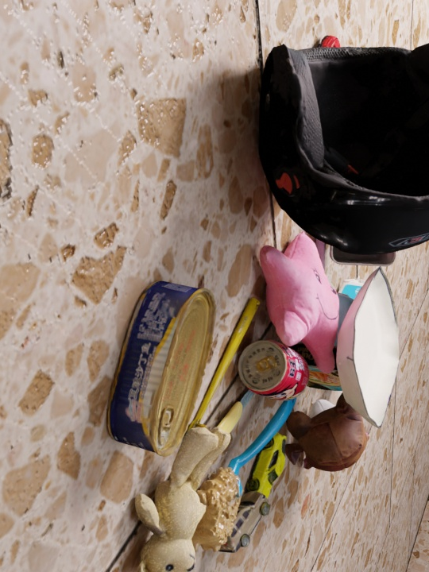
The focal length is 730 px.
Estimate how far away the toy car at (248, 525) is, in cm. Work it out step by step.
Opposite edges: (258, 492), (231, 552)
Physical span parallel to the image plane ≈ 8.2 cm
Apparent span = sqrt((258 - 231)^2 + (552 - 492)^2) = 66 px
Distance from the camera = focal length * physical span / apparent span = 730 * 8.2 / 66 = 90.7 cm
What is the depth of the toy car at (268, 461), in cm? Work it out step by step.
Opposite edges: (282, 434), (258, 492)
Physical span parallel to the image plane ≈ 8.6 cm
Apparent span = sqrt((282 - 258)^2 + (492 - 434)^2) = 63 px
Distance from the camera = focal length * physical span / apparent span = 730 * 8.6 / 63 = 99.7 cm
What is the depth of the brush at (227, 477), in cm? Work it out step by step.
Opposite edges: (287, 400), (213, 550)
Physical span parallel to the image plane ≈ 20.1 cm
Apparent span = sqrt((287 - 213)^2 + (550 - 400)^2) = 167 px
Distance from the camera = focal length * physical span / apparent span = 730 * 20.1 / 167 = 87.9 cm
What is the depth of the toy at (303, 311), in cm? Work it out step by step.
Opposite edges: (288, 244), (328, 373)
Physical span parallel to the image plane ≈ 16.8 cm
Apparent span = sqrt((328 - 288)^2 + (373 - 244)^2) = 135 px
Distance from the camera = focal length * physical span / apparent span = 730 * 16.8 / 135 = 90.8 cm
